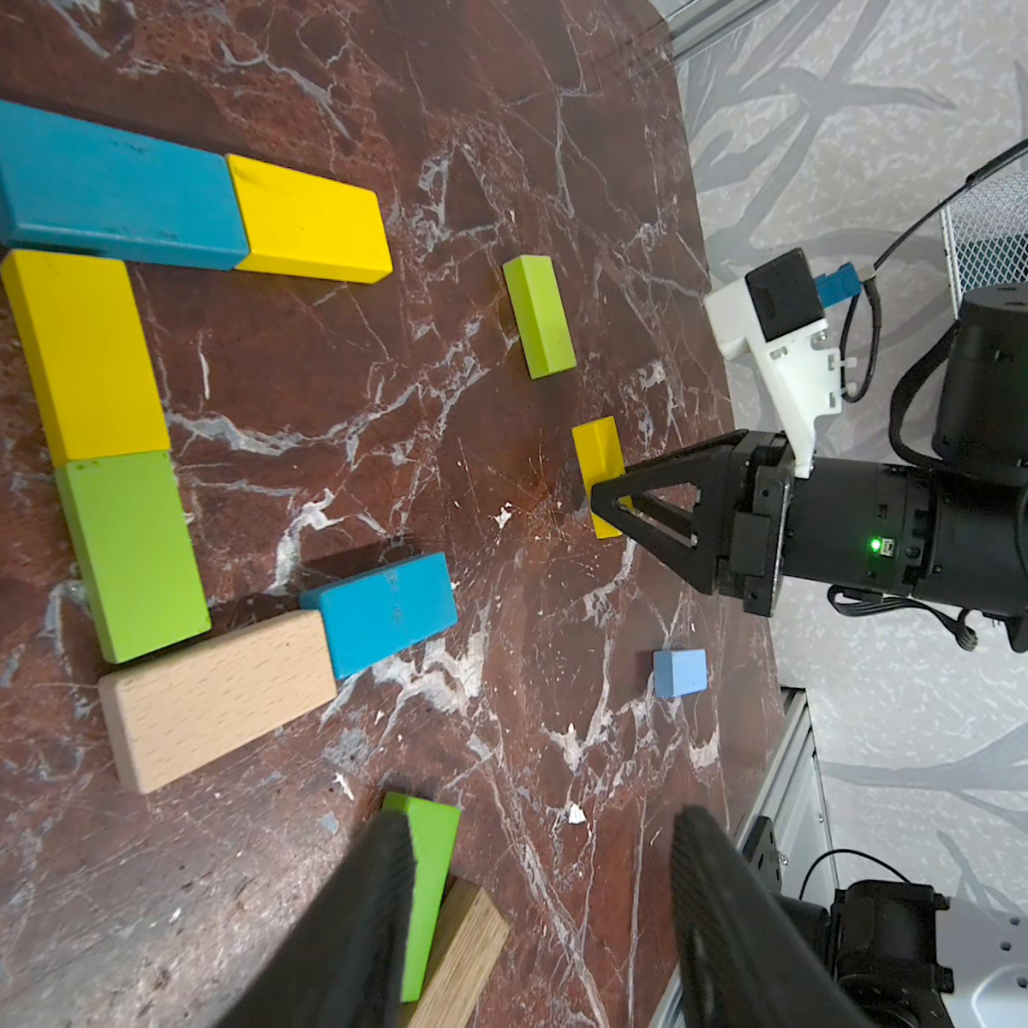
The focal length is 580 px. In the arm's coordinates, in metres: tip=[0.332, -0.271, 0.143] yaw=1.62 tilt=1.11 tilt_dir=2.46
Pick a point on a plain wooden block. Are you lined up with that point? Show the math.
Plain wooden block: at (467, 935)
Spot straight below the gripper: (214, 770)
Error right in the image ≈ 0.108 m
Error up in the image ≈ -0.070 m
Image right, in the arm's axes = (cos(yaw), sin(yaw)) = (cos(1.62), sin(1.62)) = (-0.049, 0.999)
Image up, in the arm's axes = (-sin(yaw), cos(yaw)) = (-0.999, -0.049)
Move = error right × image right + error up × image up = 0.108 × (-0.049, 0.999) + (-0.070) × (-0.999, -0.049) = (0.065, 0.111) m
Target = tip + move = (0.332, -0.271) + (0.065, 0.111) = (0.397, -0.160) m
Length of the move = √(0.065² + 0.111²) = 0.129 m
Lined up (within 0.02 m)? 0.129 ≥ 0.02, so no
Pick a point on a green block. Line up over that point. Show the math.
Green block: at (433, 845)
Spot straight below the gripper: (214, 770)
Error right in the image ≈ 0.085 m
Error up in the image ≈ -0.035 m
Image right, in the arm's axes = (cos(yaw), sin(yaw)) = (cos(1.62), sin(1.62)) = (-0.049, 0.999)
Image up, in the arm's axes = (-sin(yaw), cos(yaw)) = (-0.999, -0.049)
Move = error right × image right + error up × image up = 0.085 × (-0.049, 0.999) + (-0.035) × (-0.999, -0.049) = (0.031, 0.087) m
Target = tip + move = (0.332, -0.271) + (0.031, 0.087) = (0.363, -0.184) m
Length of the move = √(0.031² + 0.087²) = 0.092 m
Lined up already (within 0.02 m)? 0.092 ≥ 0.02, so no
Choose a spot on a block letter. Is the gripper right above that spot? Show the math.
Block letter: at (86, 357)
Spot straight below the gripper: (214, 770)
Error right in the image ≈ -0.047 m
Error up in the image ≈ 0.099 m
Image right, in the arm's axes = (cos(yaw), sin(yaw)) = (cos(1.62), sin(1.62)) = (-0.049, 0.999)
Image up, in the arm's axes = (-sin(yaw), cos(yaw)) = (-0.999, -0.049)
Move = error right × image right + error up × image up = -0.047 × (-0.049, 0.999) + 0.099 × (-0.999, -0.049) = (-0.097, -0.052) m
Target = tip + move = (0.332, -0.271) + (-0.097, -0.052) = (0.235, -0.323) m
Length of the move = √((-0.097)² + (-0.052)²) = 0.110 m
Lined up (within 0.02 m)? 0.110 ≥ 0.02, so no
